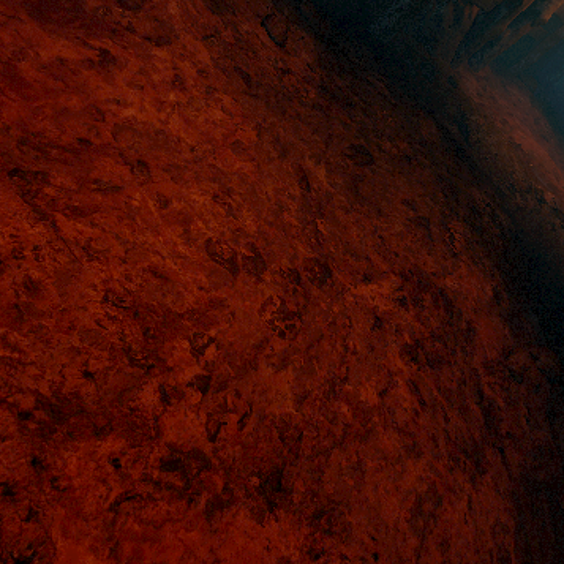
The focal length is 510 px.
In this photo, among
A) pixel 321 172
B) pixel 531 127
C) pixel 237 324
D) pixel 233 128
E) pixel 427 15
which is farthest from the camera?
pixel 531 127

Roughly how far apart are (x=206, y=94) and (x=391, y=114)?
7.04ft

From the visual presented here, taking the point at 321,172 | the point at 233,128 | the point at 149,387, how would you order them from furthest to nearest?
the point at 321,172, the point at 233,128, the point at 149,387

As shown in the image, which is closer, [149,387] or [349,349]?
[149,387]

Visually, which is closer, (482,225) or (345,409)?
(345,409)

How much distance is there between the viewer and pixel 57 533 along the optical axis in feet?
4.58

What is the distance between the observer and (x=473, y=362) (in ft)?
11.1

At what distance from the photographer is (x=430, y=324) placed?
325cm

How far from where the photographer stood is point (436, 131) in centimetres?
473

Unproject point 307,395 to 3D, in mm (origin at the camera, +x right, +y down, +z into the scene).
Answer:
(113, 502, 2330)

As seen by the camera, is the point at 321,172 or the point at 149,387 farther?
the point at 321,172

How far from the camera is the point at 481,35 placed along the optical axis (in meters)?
7.32

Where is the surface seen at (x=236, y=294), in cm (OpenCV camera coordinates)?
(-21, 5, 230)

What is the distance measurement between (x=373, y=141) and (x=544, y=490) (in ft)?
8.78

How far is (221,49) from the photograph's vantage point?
10.6ft

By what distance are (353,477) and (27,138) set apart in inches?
79.3

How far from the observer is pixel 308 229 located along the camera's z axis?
117 inches

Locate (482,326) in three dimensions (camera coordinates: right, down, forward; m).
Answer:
(1.39, 0.29, 3.58)

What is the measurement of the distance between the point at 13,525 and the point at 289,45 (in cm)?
366

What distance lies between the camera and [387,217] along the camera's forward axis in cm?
355

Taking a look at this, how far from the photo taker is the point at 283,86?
3.62 metres

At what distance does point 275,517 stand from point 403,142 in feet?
10.6

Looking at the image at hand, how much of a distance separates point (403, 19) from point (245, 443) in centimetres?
527
